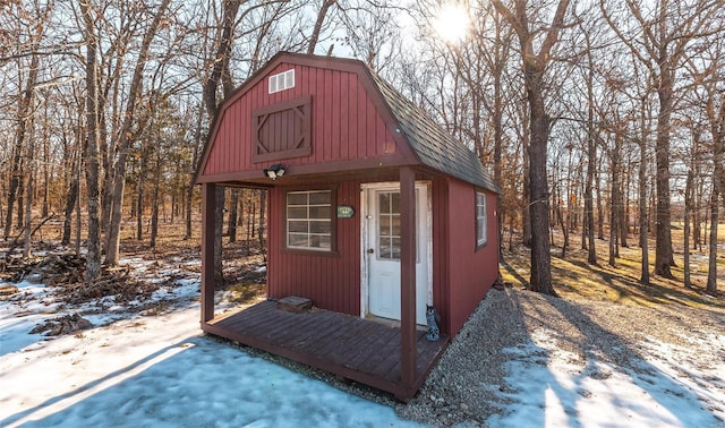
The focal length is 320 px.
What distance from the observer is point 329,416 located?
9.14 ft

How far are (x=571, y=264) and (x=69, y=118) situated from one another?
1929cm

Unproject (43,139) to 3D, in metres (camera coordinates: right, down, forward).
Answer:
(-12.56, -2.92, 12.41)

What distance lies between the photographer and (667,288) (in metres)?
10.1

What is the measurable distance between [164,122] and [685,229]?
20.0 meters

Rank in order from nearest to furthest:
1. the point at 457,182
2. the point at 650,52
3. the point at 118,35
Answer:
the point at 457,182 → the point at 118,35 → the point at 650,52

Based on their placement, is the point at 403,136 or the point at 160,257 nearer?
the point at 403,136

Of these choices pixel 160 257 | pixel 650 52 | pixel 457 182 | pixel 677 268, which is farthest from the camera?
pixel 677 268

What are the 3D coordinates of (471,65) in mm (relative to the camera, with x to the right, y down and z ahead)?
(4516, -6153, 13016)

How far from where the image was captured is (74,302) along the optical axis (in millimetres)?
5609

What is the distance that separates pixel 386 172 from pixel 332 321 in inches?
91.5

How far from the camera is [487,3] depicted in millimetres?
8273

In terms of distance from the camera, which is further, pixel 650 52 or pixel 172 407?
pixel 650 52

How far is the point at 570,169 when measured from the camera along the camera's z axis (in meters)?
18.2

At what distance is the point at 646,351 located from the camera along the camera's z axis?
14.2 ft

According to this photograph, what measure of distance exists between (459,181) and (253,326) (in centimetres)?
361

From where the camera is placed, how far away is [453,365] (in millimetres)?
3721

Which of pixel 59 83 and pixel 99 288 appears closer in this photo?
pixel 59 83

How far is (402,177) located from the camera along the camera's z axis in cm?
303

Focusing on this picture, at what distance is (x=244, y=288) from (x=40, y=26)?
535cm

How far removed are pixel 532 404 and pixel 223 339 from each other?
382 centimetres

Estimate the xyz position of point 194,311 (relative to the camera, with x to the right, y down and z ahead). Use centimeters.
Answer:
(-290, 169, 543)

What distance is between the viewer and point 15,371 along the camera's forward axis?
3.34 metres
